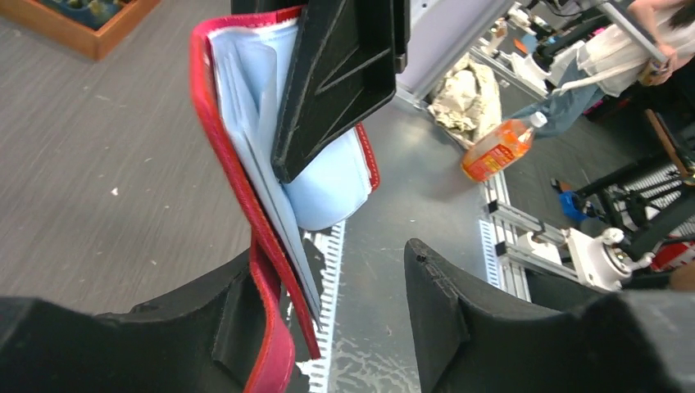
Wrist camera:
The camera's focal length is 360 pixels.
Report fingertip-to-red cover @ (269, 245) range. Measure in mm.
41 mm
